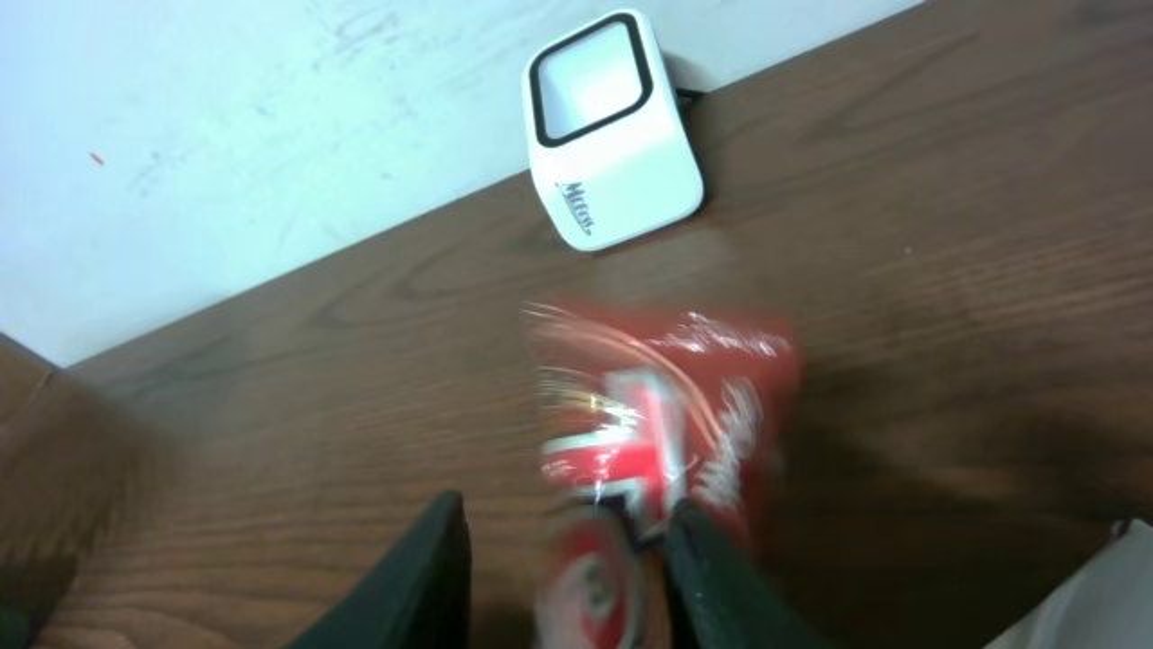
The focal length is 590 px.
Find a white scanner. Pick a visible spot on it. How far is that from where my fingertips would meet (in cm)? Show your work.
Where the fingertips would meet: pixel (575, 532), depth ≈ 9.5 cm
White scanner: pixel (618, 182), depth ≈ 31.0 cm
Forward = object depth - fingertip depth = 31.0 - 9.5 = 21.5 cm
Right of the fingertips ≈ 2.1 cm
Down from the fingertips ≈ -10.9 cm
Distance = sqrt(forward^2 + right^2 + down^2) = sqrt(21.5^2 + 2.1^2 + (-10.9)^2) = 24.2 cm
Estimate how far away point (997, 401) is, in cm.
18.7
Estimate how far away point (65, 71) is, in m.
0.44
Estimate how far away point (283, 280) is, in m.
0.55
